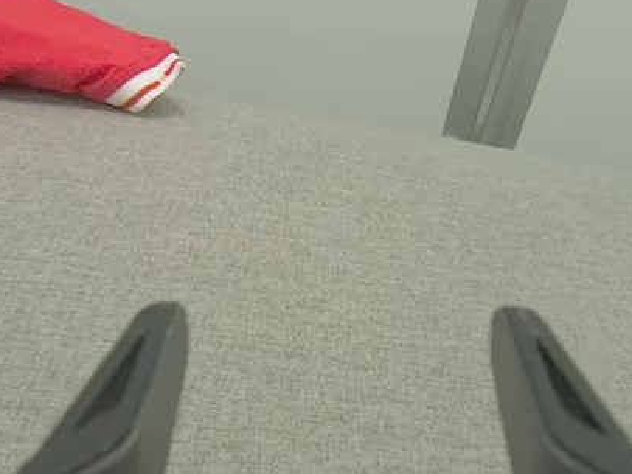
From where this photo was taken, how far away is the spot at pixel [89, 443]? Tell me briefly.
Depth: 7.8 centimeters.

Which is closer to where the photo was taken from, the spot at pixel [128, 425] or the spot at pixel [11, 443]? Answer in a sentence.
The spot at pixel [128, 425] is nearer the lens.

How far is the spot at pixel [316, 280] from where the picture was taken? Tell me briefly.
Close to 30.0 centimeters.

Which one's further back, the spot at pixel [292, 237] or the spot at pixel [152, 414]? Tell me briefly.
The spot at pixel [292, 237], by depth.

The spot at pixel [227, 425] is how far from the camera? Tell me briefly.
23.1 centimeters.

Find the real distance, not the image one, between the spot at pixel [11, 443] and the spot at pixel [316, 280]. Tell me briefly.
Around 13.0 centimeters, point to point.

